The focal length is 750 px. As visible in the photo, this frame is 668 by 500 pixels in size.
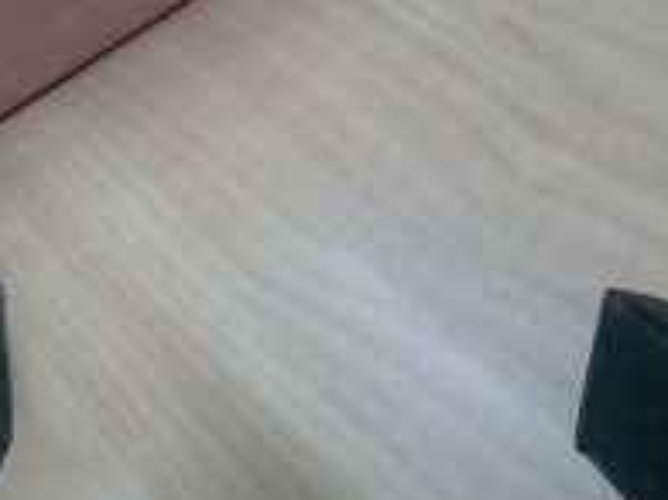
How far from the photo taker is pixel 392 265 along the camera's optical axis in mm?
192

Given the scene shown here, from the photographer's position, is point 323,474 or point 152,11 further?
point 152,11

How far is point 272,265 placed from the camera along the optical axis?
0.646ft

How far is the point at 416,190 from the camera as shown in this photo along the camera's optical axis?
20.7 centimetres

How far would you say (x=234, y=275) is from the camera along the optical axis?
196 millimetres

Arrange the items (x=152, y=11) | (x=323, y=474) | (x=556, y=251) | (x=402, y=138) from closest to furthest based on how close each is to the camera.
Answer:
(x=323, y=474) → (x=556, y=251) → (x=402, y=138) → (x=152, y=11)

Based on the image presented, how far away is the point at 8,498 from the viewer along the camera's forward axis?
6.40 inches

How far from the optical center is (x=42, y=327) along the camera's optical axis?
19.3cm

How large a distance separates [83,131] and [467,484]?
16.5 centimetres

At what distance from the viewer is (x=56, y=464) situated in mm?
167

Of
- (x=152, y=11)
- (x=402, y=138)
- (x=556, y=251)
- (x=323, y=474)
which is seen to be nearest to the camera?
(x=323, y=474)

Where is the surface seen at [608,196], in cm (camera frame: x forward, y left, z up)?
(19.8, -6.7, 1.3)

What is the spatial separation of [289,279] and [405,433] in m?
0.051

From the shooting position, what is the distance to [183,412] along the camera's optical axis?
172 mm

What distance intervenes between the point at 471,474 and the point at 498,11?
6.04 inches

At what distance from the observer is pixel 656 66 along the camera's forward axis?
0.737 feet

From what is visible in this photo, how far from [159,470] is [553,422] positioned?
0.282ft

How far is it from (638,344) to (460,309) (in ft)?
0.297

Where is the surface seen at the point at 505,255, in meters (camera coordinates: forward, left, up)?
(0.190, -0.041, -0.002)

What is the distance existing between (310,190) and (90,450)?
92 millimetres

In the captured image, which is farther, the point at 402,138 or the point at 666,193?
the point at 402,138

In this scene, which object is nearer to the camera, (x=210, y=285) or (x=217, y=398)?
(x=217, y=398)

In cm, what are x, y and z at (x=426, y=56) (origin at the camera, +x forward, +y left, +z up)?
(24.1, -2.7, 5.9)
